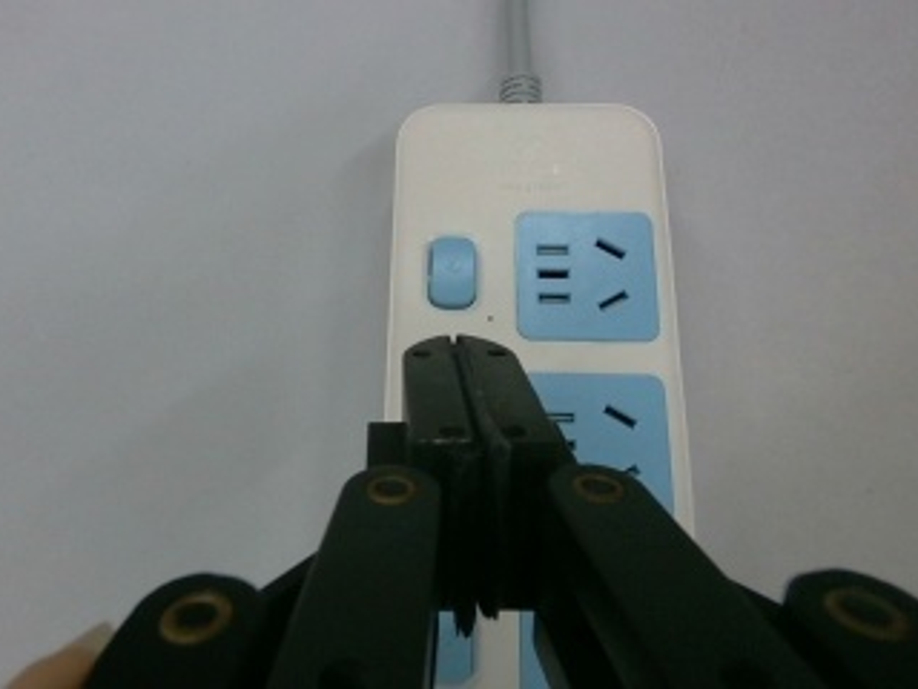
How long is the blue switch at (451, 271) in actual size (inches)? Somewhere around 0.7 in.
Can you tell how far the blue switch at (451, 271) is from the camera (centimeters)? Approximately 15.7 cm.
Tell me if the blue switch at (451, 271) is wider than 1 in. no
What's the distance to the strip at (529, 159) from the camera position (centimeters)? Estimated at 16.5 cm.
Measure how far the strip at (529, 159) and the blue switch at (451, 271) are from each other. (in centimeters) About 3.8 cm.
